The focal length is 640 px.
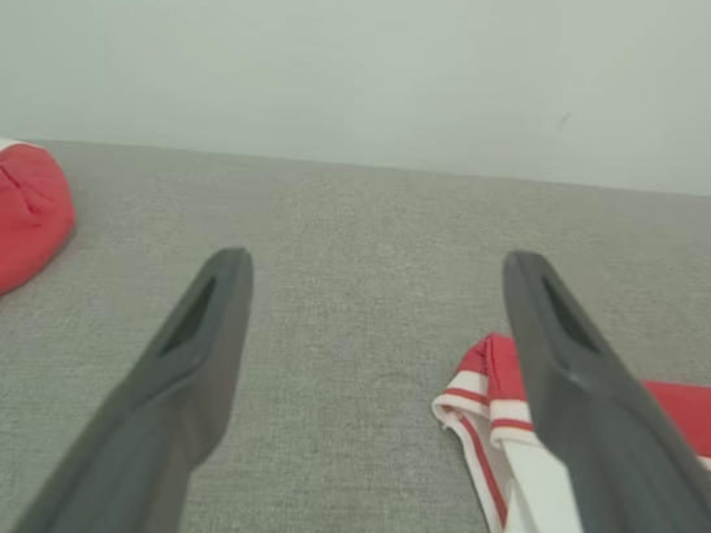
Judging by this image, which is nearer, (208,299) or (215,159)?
(208,299)

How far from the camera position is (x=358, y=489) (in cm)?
22.9

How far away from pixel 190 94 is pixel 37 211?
31.2 cm

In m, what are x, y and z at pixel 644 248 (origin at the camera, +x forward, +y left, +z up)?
(0.388, -0.175, 0.011)

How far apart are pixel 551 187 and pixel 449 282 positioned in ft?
0.56

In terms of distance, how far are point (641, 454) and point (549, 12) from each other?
0.59 m

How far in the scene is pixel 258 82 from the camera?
603mm

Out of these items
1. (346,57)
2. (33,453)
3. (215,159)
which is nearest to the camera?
(33,453)

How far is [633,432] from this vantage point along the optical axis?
0.07 meters

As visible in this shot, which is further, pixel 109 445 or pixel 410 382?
pixel 410 382

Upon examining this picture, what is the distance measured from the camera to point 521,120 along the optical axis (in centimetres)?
63.6

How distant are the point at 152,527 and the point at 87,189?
1.185 ft

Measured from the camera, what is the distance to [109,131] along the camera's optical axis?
624mm

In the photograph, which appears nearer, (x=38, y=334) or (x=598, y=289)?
(x=38, y=334)

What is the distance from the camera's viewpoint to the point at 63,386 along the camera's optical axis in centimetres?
25.5

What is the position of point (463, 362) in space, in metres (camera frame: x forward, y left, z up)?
(0.263, -0.043, -0.038)

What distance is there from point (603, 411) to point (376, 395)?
0.623ft

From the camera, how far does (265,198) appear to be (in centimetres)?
39.5

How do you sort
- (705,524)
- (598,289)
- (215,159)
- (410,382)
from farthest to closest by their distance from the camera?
(215,159) > (598,289) > (410,382) > (705,524)

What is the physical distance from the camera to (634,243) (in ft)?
1.28

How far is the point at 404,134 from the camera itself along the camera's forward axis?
0.64 m

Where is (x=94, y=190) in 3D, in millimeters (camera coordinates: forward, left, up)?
(388, 163, 47)
